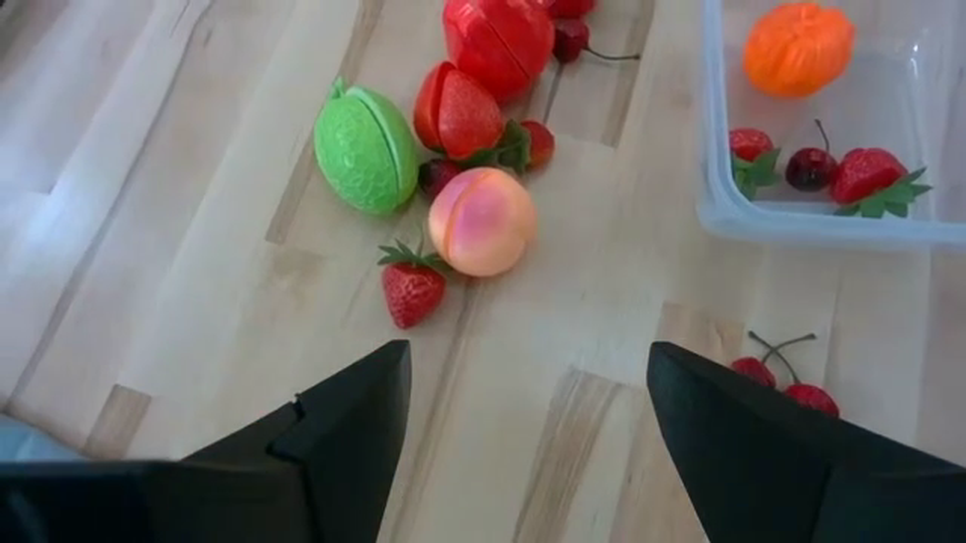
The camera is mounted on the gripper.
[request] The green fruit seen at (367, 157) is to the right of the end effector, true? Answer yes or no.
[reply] no
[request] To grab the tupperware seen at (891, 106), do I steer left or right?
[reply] Hmm, right.
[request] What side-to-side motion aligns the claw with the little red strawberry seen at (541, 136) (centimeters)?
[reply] Around 1.9 centimeters to the right.
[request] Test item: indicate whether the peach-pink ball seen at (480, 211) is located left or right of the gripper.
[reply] From what I can see, left.
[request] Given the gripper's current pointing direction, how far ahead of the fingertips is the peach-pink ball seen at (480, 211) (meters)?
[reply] 0.130 meters ahead.
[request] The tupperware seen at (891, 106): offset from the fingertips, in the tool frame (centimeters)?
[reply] In gripper coordinates, the offset from the fingertips to the tupperware seen at (891, 106) is 22.7 centimeters to the right, 5.3 centimeters up and 20.6 centimeters forward.
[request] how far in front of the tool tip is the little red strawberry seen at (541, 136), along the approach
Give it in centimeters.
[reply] It's 18.2 centimeters.
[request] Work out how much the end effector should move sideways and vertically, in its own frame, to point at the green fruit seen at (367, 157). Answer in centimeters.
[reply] You'd move 6.9 centimeters to the left and 2.9 centimeters up.
